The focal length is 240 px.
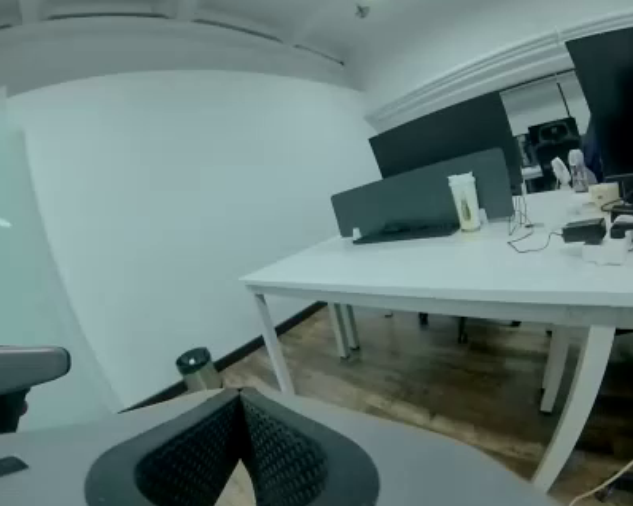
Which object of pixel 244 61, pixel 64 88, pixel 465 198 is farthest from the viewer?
pixel 244 61

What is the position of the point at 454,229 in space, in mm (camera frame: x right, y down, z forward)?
(509, -87, 881)

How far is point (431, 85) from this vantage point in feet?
9.406

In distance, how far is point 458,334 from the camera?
1.429 m

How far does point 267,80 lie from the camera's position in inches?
88.50

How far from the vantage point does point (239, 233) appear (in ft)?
6.004

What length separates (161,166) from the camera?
1.424 m

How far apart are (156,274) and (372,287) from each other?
140.5 centimetres

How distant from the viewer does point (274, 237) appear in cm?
207.5

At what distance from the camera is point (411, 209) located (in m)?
1.055

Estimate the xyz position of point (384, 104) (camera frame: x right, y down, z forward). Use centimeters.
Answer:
(110.8, -222.5, 345.8)

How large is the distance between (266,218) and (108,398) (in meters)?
1.846

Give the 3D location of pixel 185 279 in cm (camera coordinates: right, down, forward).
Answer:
(-90.4, 18.0, 149.3)

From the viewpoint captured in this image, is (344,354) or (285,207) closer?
(344,354)

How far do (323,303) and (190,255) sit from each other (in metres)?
1.436

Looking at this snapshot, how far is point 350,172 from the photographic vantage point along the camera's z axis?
297.3cm

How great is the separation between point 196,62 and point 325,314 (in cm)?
265.8

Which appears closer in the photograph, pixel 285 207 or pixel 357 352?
pixel 357 352

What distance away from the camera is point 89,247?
1056 mm

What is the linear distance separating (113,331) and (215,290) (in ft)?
2.556

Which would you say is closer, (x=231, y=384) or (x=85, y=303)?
(x=85, y=303)

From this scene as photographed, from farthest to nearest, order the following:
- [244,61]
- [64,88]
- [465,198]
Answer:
[244,61]
[64,88]
[465,198]

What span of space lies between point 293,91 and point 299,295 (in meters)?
2.561
